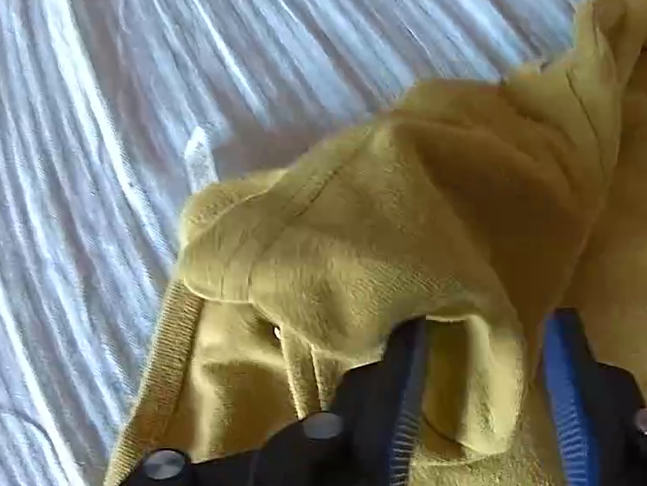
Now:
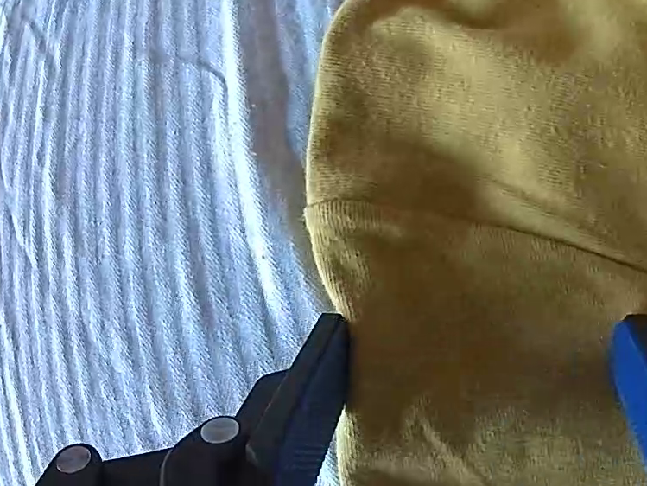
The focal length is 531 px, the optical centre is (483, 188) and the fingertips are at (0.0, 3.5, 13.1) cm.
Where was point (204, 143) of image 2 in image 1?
out of view
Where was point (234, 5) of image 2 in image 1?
[24, 347]
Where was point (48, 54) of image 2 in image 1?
out of view
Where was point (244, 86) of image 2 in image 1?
[65, 445]
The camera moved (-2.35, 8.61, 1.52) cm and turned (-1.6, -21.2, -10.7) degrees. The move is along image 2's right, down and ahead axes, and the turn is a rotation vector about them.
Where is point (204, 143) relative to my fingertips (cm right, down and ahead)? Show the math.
Match in image 1: out of view, so can't triangulate
Estimated depth ≈ 14.0 cm
Right of the camera ≈ -8.2 cm
Down from the camera ≈ -1.3 cm
Offset = (right, down, depth) - fingertips = (-8.2, -1.3, 14.0) - (0.0, 3.5, 13.1) = (-8.2, -4.8, 0.9) cm
Would the fingertips close on that exact spot? no
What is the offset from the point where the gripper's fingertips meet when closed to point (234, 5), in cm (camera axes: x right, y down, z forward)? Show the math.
Match in image 1: (24, 347)
Lens distortion: too large to triangulate
Estimated depth ≈ 15.8 cm
Right of the camera ≈ -8.4 cm
Down from the camera ≈ -6.2 cm
Offset = (right, down, depth) - fingertips = (-8.4, -6.2, 15.8) - (0.0, 3.5, 13.1) = (-8.4, -9.7, 2.7) cm
Would the fingertips close on that exact spot? no
